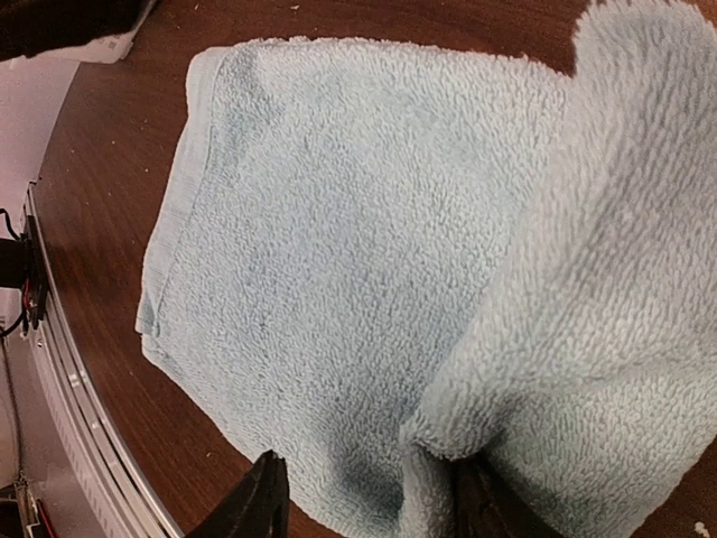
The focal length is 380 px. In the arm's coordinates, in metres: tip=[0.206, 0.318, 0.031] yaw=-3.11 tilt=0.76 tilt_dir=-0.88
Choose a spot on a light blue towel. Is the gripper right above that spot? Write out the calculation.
Light blue towel: at (424, 257)
Where the gripper would land: (382, 462)
Offset right in the picture ≈ 0.015 m
Offset up in the picture ≈ 0.057 m
Picture right, in the arm's axes = (cos(yaw), sin(yaw)) = (cos(-3.11), sin(-3.11)) = (-1.000, -0.032)
Picture up, in the arm's axes = (-sin(yaw), cos(yaw)) = (0.032, -1.000)
Move = offset right · picture right + offset up · picture up = 0.015 · (-1.000, -0.032) + 0.057 · (0.032, -1.000) = (-0.013, -0.057) m
Goal = tip + move = (0.206, 0.318) + (-0.013, -0.057) = (0.193, 0.261) m
Distance to move = √((-0.013)² + (-0.057)²) = 0.058 m
Lined up (within 0.02 m)? 0.058 ≥ 0.02, so no
